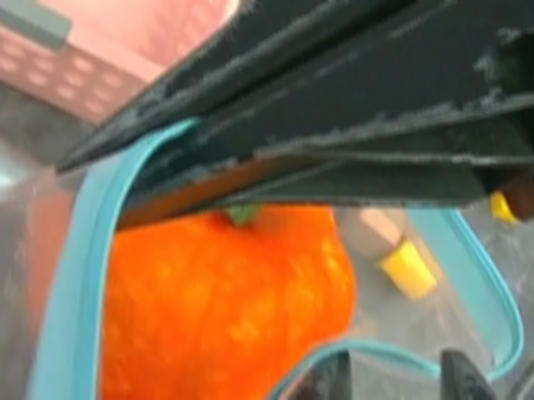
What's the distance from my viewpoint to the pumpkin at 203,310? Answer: around 17.8 centimeters
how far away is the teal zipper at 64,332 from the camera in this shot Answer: around 10.4 centimeters
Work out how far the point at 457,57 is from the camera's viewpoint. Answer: around 10.2 centimeters
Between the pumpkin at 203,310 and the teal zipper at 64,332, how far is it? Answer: around 7.5 centimeters
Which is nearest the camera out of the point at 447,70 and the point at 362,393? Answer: the point at 447,70
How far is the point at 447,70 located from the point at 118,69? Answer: around 29.5 centimeters
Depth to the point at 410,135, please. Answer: around 13.0 centimeters
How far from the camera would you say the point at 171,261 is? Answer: around 17.4 centimeters
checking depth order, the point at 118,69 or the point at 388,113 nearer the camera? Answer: the point at 388,113
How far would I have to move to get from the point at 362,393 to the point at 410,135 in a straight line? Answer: around 35.6 centimeters
